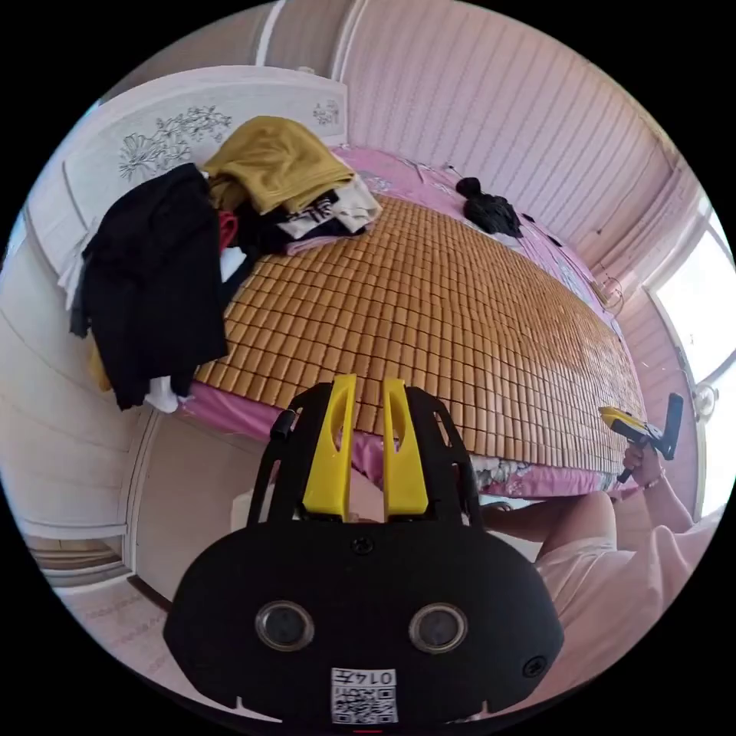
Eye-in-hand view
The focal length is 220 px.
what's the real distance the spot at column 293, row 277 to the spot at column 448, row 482 41.9 cm
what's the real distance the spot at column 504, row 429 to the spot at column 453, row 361 15.3 cm
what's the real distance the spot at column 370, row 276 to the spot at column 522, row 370 37.8 cm
